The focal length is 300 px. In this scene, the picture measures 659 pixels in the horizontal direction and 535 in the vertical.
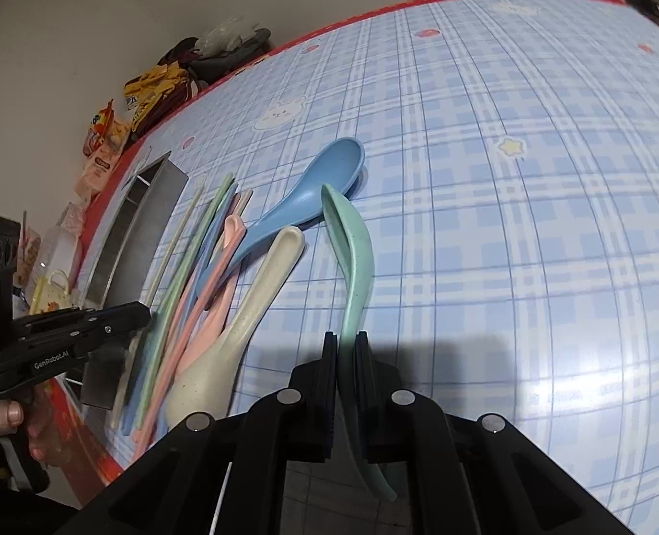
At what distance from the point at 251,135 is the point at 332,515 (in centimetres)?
31.6

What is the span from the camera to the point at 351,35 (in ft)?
1.008

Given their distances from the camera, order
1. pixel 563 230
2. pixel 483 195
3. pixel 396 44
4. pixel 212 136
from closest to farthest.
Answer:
pixel 563 230, pixel 483 195, pixel 396 44, pixel 212 136

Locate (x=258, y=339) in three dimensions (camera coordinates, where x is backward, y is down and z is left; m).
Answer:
(-0.161, 0.041, 0.041)

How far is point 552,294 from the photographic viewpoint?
99 millimetres

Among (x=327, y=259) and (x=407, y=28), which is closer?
(x=327, y=259)

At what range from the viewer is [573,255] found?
99 mm

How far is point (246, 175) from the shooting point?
0.798 feet

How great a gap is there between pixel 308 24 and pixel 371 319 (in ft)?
4.118

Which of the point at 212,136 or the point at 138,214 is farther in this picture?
the point at 212,136

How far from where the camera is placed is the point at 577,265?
96 millimetres

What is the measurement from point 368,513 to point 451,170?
0.584 feet

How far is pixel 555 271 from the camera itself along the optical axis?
101mm

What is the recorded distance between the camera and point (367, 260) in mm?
140

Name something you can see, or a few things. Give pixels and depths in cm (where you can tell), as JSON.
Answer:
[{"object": "plastic container", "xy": [53, 291]}, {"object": "green spoon", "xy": [355, 257], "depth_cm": 13.5}, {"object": "blue checked cloth", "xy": [513, 185], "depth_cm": 12.7}]

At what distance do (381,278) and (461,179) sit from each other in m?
0.070

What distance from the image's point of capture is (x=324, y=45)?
326 mm

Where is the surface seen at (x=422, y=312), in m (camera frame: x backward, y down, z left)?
(-0.125, 0.020, -0.041)
